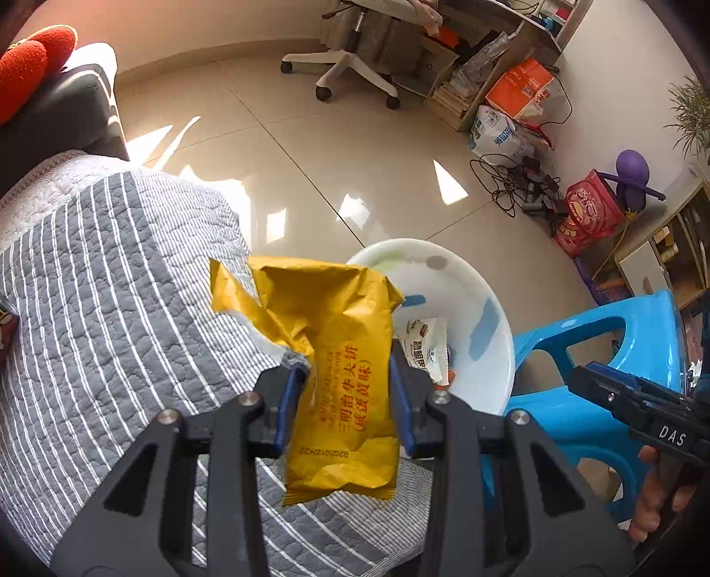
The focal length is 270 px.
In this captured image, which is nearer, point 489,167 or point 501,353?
point 501,353

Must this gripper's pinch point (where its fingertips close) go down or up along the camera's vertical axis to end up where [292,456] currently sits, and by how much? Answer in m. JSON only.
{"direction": "down", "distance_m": 0.038}

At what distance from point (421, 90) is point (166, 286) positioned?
5.287 ft

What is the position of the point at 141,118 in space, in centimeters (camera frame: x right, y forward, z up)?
(-72.5, 65.4, 57.9)

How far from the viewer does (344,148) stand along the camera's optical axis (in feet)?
2.56

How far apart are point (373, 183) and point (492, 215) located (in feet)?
1.49

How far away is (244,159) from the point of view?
66.0cm

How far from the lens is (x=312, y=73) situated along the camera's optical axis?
1.02 m

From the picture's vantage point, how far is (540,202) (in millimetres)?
893

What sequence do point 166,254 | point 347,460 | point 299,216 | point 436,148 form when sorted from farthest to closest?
point 436,148 > point 299,216 > point 166,254 > point 347,460

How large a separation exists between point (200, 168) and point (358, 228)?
451 millimetres

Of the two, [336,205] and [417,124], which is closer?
[336,205]

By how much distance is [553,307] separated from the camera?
2.413ft

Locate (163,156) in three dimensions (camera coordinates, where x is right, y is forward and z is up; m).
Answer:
(-0.516, 0.601, 0.354)

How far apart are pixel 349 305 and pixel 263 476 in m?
0.15

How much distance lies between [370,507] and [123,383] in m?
0.22

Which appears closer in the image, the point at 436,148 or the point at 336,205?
the point at 336,205

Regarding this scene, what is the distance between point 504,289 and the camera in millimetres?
696

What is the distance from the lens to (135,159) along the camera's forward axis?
57.1cm

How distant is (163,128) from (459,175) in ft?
3.48

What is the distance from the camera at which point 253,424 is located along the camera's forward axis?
0.230ft

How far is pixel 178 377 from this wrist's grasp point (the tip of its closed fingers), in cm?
13.9

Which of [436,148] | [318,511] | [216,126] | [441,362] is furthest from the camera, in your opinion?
[436,148]

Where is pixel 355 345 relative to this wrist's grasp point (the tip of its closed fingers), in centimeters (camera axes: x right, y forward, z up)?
(0.5, -2.2, 0.8)

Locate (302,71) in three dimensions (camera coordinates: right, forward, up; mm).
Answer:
(-190, 1016, 988)

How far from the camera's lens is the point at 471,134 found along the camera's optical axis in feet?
3.50

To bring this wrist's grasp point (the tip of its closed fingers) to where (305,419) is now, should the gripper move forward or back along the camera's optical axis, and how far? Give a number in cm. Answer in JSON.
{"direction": "back", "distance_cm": 2.8}
